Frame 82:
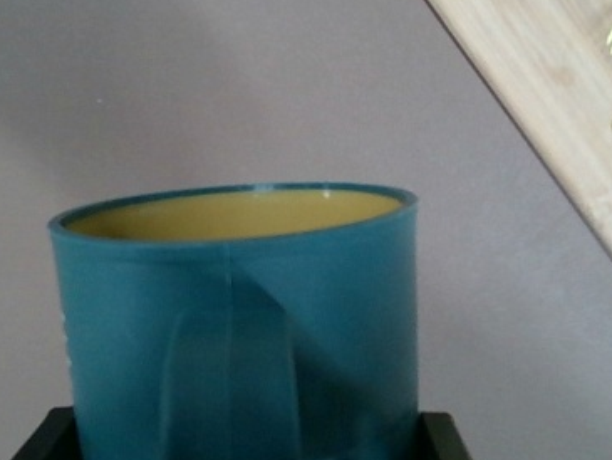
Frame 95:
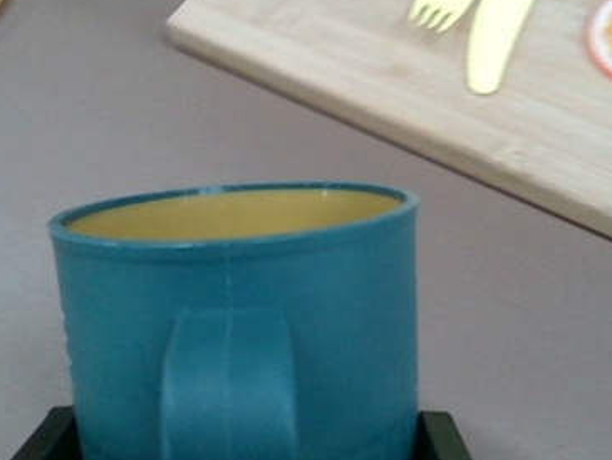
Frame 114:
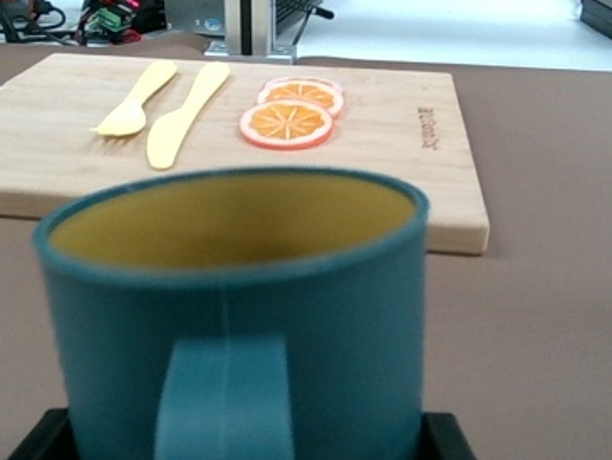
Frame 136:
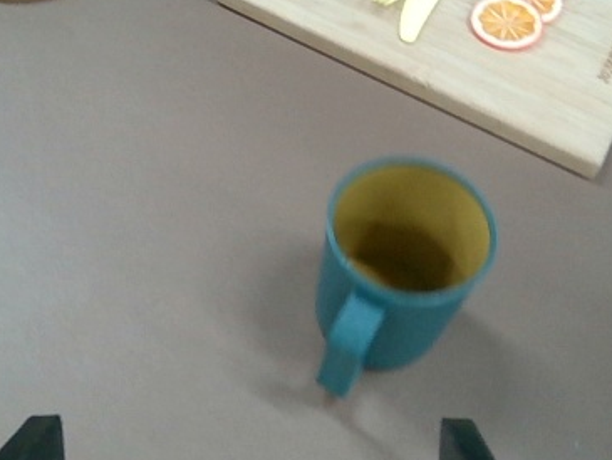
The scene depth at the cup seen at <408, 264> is 40 centimetres.
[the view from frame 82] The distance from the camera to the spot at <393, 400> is 13 centimetres.
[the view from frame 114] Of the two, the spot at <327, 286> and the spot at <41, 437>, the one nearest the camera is the spot at <327, 286>.
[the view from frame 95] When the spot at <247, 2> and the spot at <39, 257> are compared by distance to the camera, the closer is the spot at <39, 257>.
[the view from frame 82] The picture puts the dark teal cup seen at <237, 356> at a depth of 10 centimetres.
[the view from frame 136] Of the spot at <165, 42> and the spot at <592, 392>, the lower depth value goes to the spot at <592, 392>.
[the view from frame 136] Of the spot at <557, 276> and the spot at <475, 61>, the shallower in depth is the spot at <557, 276>.
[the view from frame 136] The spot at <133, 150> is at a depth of 44 centimetres.
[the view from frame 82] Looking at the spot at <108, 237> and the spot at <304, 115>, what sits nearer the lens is the spot at <108, 237>.
